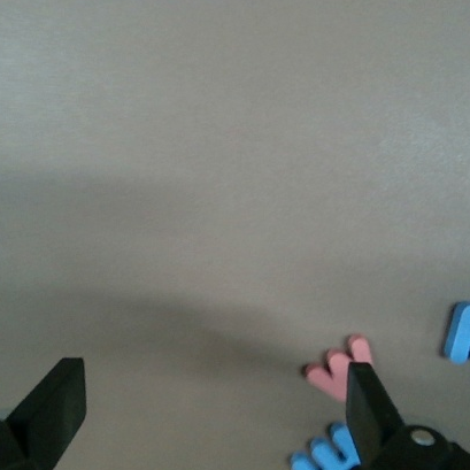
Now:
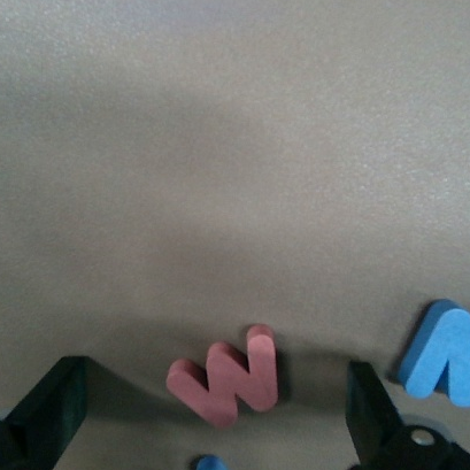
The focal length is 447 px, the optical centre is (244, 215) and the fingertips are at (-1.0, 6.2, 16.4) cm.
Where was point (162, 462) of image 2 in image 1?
[308, 430]
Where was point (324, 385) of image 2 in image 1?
[402, 364]
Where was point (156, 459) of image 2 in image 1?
[304, 429]
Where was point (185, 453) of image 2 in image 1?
[322, 423]
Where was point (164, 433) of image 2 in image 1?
[307, 411]
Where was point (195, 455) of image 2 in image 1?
[329, 423]
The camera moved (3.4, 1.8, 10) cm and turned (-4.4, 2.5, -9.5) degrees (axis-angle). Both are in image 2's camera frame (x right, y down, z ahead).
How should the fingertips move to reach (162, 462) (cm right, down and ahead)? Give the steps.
In image 1: (308, 430)
Lens distortion: small
Without the rotation = (308, 430) rotated by (4.4, -2.5, 9.5) degrees = (254, 394)
Parallax in x = 254 - 162 = 92 px
Pixels from centre = 254 - 244 = 10 px
Depth = (focal length * move right - pixels from centre * move ahead) / parallax = (447 * 3.4 - 10 * 10) / 92 = (1519.8 - 100) / 92 = 1419.8 / 92 = 15.4 cm
Right of the camera = (x - centre x) * depth / focal length = (162 - 244) * 15.4 / 447 = -2.8 cm
Down from the camera = (y - centre y) * depth / focal length = (462 - 215) * 15.4 / 447 = 8.5 cm
From the fingertips = (right, down, depth) - fingertips = (-2.8, 8.5, 15.4) - (-1.0, 6.2, 16.4) = (-1.8, 2.3, -1.0) cm
If I closed now, would that point be between the fingertips? no
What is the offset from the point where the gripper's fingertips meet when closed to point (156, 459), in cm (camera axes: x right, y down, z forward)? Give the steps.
In image 1: (304, 429)
Lens distortion: small
Without the rotation = (304, 429) rotated by (4.4, -2.5, 9.5) degrees = (251, 393)
Parallax in x = 251 - 156 = 95 px
Pixels from centre = 251 - 244 = 7 px
Depth = (focal length * move right - pixels from centre * move ahead) / parallax = (447 * 3.4 - 7 * 10) / 95 = (1519.8 - 70) / 95 = 1449.8 / 95 = 15.3 cm
Right of the camera = (x - centre x) * depth / focal length = (156 - 244) * 15.3 / 447 = -3.0 cm
Down from the camera = (y - centre y) * depth / focal length = (459 - 215) * 15.3 / 447 = 8.4 cm
From the fingertips = (right, down, depth) - fingertips = (-3.0, 8.4, 15.3) - (-1.0, 6.2, 16.4) = (-2.0, 2.2, -1.1) cm
If I closed now, would that point be between the fingertips? no
